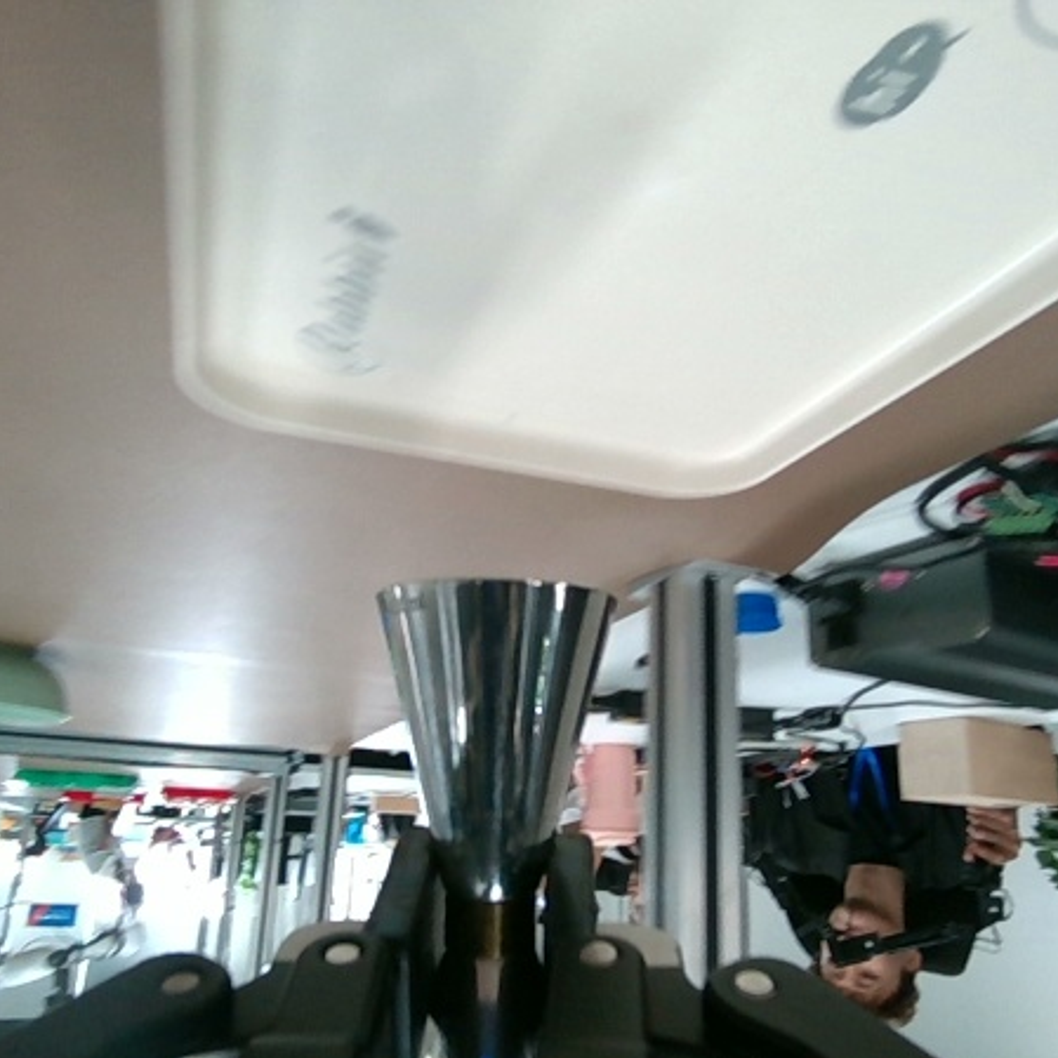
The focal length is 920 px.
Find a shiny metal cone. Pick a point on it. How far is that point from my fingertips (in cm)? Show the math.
Where the fingertips would meet: at (492, 921), depth ≈ 16.4 cm
Shiny metal cone: at (498, 658), depth ≈ 14.1 cm
Forward = object depth - fingertip depth = 14.1 - 16.4 = -2.3 cm
Right of the fingertips ≈ 0.2 cm
Down from the fingertips ≈ -4.9 cm
Straight-line distance = √(forward² + right² + down²) = √((-2.3)² + 0.2² + (-4.9)²) = 5.4 cm
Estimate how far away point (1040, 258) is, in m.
0.241
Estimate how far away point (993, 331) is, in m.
0.259
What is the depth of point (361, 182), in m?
0.225
